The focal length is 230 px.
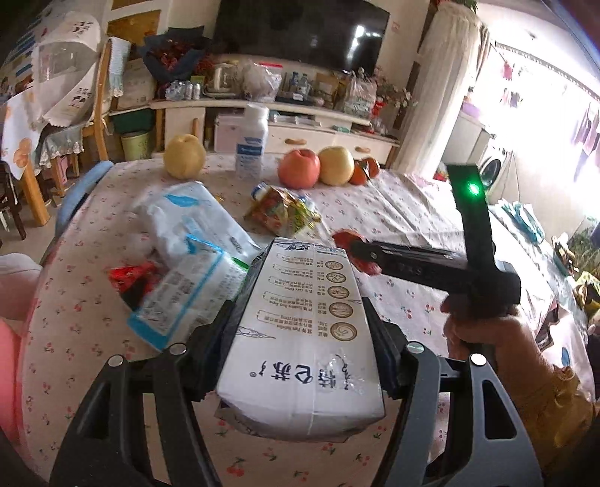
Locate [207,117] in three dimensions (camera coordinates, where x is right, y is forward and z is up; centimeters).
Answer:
(-53.1, 115.6, 76.7)

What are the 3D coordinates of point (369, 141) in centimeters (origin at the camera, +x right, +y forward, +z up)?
(55.1, 154.9, 78.1)

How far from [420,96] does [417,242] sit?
1.70 metres

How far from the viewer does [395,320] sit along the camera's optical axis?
9.36 inches

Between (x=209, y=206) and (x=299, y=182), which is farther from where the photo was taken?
(x=299, y=182)

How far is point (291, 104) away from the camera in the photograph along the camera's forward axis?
4.094ft

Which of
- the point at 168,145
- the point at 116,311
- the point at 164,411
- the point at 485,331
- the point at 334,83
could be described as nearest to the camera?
the point at 164,411

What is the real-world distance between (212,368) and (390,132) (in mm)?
2065

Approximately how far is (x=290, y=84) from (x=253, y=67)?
387 mm

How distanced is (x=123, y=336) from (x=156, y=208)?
5.28 inches

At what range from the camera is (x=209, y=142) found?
1.26 m

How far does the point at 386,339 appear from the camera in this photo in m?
0.08

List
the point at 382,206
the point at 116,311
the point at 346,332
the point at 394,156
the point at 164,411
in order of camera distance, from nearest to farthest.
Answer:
the point at 164,411 < the point at 346,332 < the point at 116,311 < the point at 382,206 < the point at 394,156

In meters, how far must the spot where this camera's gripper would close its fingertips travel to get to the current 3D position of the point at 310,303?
0.03

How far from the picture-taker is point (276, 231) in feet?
0.95

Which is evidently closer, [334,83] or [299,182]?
[299,182]

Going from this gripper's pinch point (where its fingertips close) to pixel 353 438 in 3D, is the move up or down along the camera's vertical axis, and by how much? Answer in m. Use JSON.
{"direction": "down", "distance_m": 0.126}

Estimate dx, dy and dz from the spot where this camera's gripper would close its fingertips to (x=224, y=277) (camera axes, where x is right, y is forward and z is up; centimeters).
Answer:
(-5.7, 4.6, 0.9)

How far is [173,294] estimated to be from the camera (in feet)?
0.51

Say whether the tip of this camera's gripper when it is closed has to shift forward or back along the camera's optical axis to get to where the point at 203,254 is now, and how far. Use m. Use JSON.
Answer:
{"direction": "forward", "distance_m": 0.044}

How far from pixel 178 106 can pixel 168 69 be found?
0.26 metres

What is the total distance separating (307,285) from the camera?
0.11 meters

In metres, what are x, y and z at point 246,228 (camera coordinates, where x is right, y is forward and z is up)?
(-0.067, 0.304, 0.021)

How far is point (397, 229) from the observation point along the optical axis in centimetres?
37.8

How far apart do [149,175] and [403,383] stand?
0.47 metres

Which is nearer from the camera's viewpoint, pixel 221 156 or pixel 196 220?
pixel 196 220

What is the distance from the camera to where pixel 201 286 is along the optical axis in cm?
16.5
